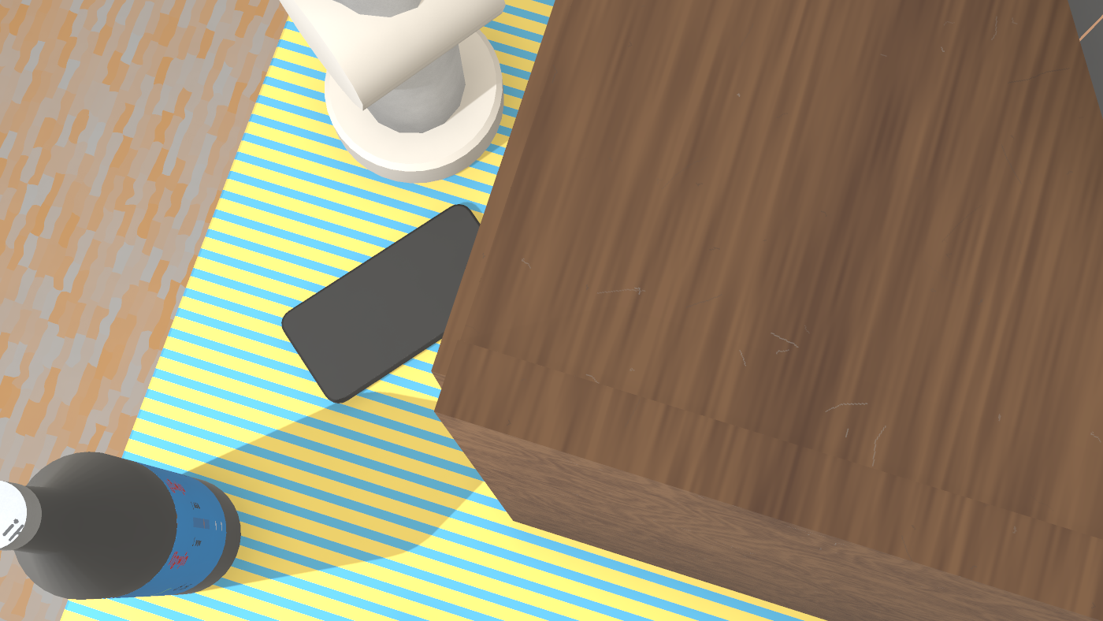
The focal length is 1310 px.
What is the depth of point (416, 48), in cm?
73.0
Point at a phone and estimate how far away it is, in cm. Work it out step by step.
Position in the image: (384, 306)
Edges: (369, 259), (427, 348)
Apparent span = √((427 - 369)² + (348 - 259)²) = 106 px
Actual span ≈ 7.3 cm
Distance from the camera = focal length · actual span / apparent span = 1310 · 7.3 / 106 = 90.2 cm
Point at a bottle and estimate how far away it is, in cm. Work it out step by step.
Position in the image: (117, 529)
Edges: (120, 458), (120, 597)
Apparent span = 597 - 458 = 139 px
Actual span ≈ 7.3 cm
Distance from the camera = focal length · actual span / apparent span = 1310 · 7.3 / 139 = 68.8 cm
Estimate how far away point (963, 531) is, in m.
0.284
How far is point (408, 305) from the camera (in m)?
0.888
